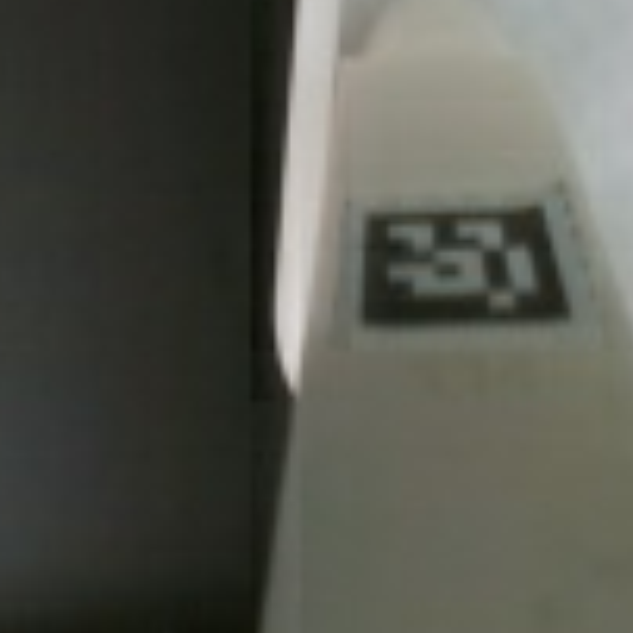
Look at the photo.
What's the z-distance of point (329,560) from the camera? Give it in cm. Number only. 6.3
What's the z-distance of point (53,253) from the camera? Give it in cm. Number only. 19.7
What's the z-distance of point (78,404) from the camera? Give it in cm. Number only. 20.3
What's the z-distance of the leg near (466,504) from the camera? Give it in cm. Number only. 6.5
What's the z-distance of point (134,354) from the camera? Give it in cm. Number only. 20.0
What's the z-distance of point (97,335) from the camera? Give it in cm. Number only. 20.0
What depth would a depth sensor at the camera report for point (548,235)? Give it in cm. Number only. 9.3
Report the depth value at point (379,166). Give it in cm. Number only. 10.8
